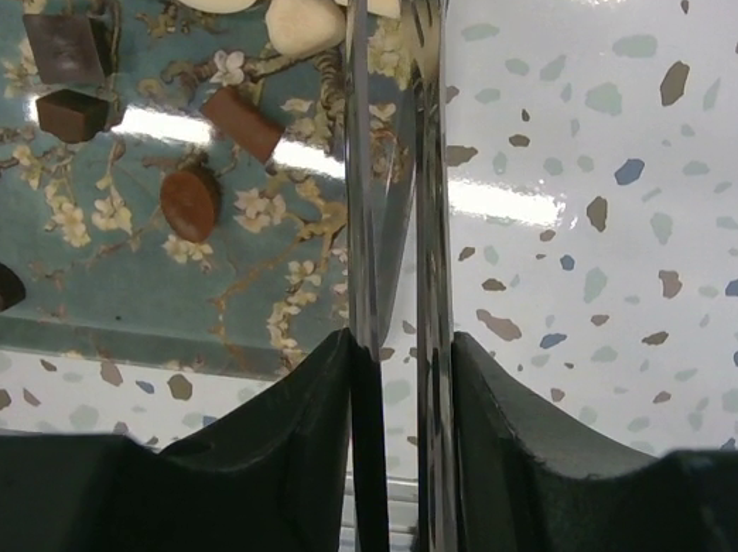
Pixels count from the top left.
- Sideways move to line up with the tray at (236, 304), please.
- left 92 mm
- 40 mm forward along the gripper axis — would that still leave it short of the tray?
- yes
